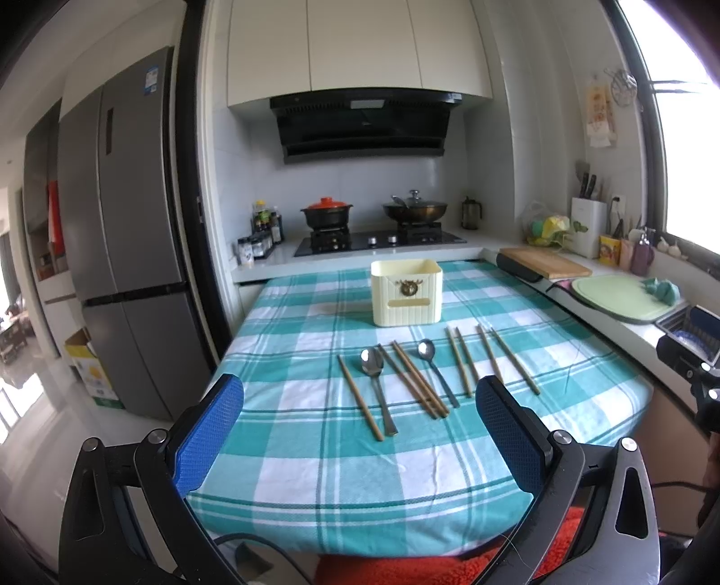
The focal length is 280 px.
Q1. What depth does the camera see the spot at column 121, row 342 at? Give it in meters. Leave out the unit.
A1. 1.022

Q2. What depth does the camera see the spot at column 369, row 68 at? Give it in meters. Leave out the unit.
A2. 0.925

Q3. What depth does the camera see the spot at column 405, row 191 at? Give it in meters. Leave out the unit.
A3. 1.516

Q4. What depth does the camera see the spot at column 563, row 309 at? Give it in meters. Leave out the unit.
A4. 0.624

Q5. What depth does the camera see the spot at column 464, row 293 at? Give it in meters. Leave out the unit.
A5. 0.788

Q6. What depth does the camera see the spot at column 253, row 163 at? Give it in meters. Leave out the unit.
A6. 1.372

